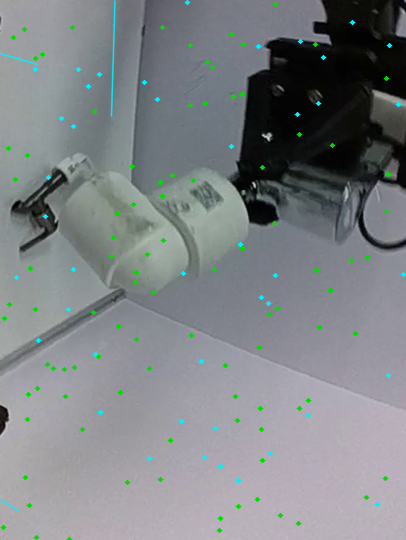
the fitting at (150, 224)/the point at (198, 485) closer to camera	fitting at (150, 224)
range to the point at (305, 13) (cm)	57
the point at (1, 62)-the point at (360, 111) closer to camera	point at (360, 111)
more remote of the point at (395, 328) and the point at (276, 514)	point at (395, 328)
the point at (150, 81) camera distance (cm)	75
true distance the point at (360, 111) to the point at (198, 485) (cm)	54
